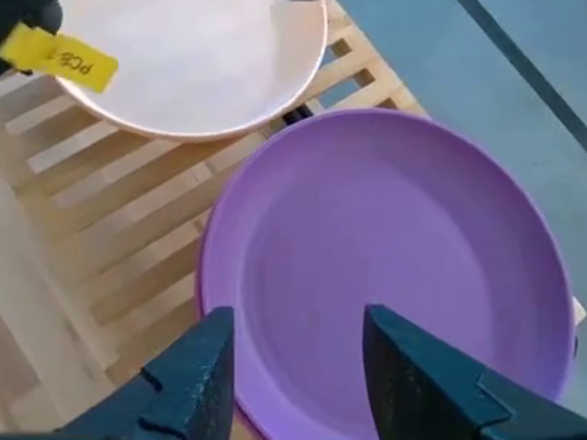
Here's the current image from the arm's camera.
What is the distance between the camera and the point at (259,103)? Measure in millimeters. 325 mm
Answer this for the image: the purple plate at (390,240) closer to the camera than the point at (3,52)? no
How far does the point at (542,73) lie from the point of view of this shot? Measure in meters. 1.806 m
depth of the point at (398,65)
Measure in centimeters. 166.1 cm
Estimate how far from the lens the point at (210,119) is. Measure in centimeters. 31.3 cm
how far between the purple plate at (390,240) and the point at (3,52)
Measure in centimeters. 20.4 cm
